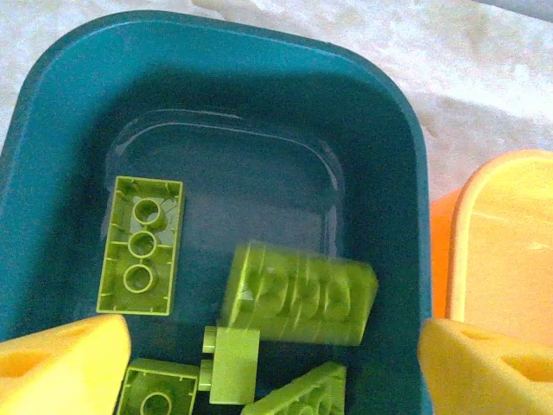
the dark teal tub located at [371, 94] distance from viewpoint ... 15.8 centimeters.
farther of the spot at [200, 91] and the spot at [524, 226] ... The spot at [524, 226].
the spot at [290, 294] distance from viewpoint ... 14.7 centimeters.
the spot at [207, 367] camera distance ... 15.1 centimeters.
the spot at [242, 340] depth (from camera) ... 14.9 centimeters.
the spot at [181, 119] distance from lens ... 19.2 centimeters.
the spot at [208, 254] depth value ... 18.5 centimeters.
